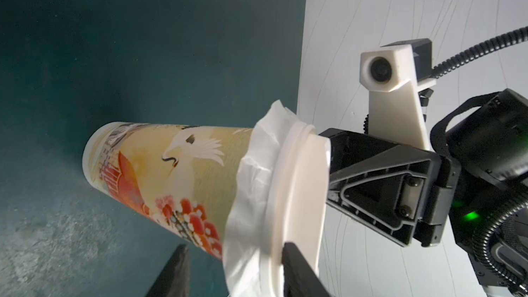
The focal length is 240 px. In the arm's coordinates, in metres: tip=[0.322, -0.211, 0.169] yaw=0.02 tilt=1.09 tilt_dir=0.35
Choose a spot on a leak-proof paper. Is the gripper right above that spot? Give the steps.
Leak-proof paper: pixel (246, 213)
Where the gripper would land: (237, 261)
Gap right in the image ≈ 0.006 m
Gap up in the image ≈ 0.017 m
Image right, in the arm's axes = (cos(yaw), sin(yaw)) = (cos(0.02), sin(0.02)) = (1.000, 0.020)
Image up, in the arm's axes = (-sin(yaw), cos(yaw)) = (-0.020, 1.000)
Move = gap right × image right + gap up × image up = 0.006 × (1.000, 0.020) + 0.017 × (-0.020, 1.000) = (0.006, 0.017) m
Goal = tip + move = (0.322, -0.211) + (0.006, 0.017) = (0.328, -0.194) m
Length of the move = √(0.006² + 0.017²) = 0.018 m
Lined up (within 0.02 m)? 0.018 < 0.02, so yes
